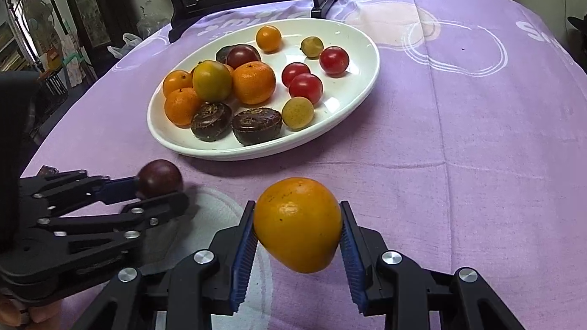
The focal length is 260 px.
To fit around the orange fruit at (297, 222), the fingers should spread 3.9cm.
